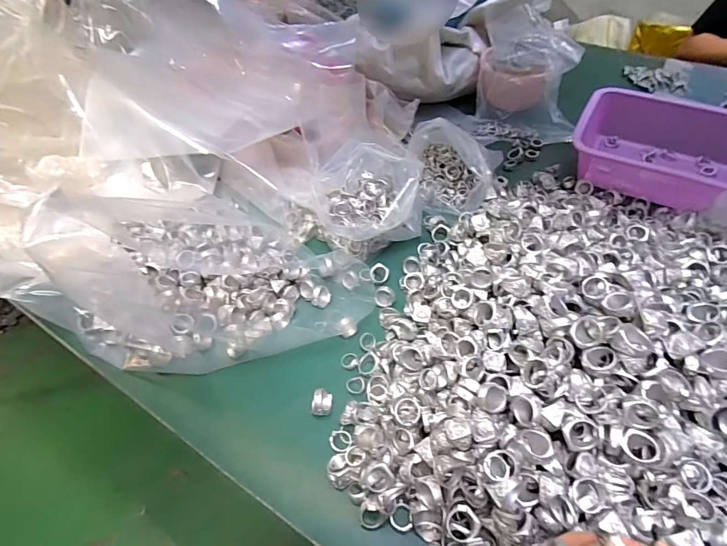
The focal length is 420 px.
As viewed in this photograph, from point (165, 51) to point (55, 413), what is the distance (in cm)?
105.9

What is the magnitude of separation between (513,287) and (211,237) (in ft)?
1.366

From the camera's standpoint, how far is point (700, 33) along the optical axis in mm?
1120

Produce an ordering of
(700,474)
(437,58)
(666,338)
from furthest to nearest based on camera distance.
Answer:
(437,58)
(666,338)
(700,474)

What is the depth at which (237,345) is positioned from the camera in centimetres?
50.6

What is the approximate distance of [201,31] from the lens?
2.616 feet

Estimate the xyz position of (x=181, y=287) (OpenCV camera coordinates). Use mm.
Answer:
(-232, 18, 538)

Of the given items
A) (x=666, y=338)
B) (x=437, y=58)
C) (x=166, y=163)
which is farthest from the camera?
(x=437, y=58)

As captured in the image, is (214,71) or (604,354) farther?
(214,71)

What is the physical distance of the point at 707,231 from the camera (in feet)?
1.858

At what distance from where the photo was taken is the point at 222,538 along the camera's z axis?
0.996 m

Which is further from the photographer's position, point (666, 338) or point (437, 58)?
point (437, 58)

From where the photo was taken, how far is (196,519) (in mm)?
1019

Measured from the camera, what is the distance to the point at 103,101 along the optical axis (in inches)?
26.08

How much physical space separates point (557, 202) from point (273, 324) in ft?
1.430

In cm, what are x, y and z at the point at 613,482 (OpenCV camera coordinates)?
(20.0, 16.7, 33.6)

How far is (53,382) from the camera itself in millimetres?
1257

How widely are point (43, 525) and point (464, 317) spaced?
113.7cm

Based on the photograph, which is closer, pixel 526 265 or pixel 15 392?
pixel 526 265

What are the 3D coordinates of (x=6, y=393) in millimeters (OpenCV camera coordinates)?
(-1057, 357, 1246)

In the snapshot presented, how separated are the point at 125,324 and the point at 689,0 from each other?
223.3cm

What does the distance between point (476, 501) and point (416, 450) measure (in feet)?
0.214

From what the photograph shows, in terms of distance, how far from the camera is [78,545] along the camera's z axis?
3.227 ft
